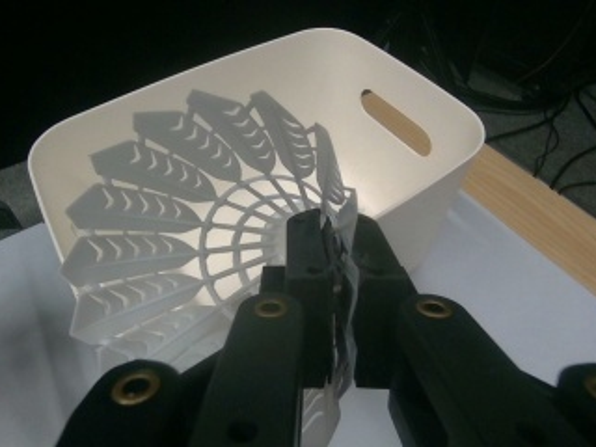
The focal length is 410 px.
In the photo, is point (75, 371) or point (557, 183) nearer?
point (75, 371)

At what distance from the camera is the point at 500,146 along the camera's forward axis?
4.522 ft

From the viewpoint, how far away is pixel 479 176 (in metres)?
0.459

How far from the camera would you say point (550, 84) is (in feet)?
4.638

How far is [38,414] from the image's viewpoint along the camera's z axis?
0.969ft

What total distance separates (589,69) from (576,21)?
43.1cm

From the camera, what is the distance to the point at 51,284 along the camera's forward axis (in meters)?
0.362

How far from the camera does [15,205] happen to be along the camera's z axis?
43.97 inches

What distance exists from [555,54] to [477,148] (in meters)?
1.307

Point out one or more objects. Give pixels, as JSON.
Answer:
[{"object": "white plastic shuttlecock", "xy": [202, 215]}]

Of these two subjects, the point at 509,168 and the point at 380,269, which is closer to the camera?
the point at 380,269

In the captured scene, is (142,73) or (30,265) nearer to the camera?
(30,265)

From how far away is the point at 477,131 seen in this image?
257 mm

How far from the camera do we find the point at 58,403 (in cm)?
30.0

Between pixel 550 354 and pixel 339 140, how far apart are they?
0.254 metres

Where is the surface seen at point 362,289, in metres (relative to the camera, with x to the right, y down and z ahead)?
(0.012, 0.013, 0.079)

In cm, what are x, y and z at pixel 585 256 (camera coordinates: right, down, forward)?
(27.6, 3.1, 39.3)

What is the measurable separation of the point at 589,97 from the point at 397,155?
5.213 feet
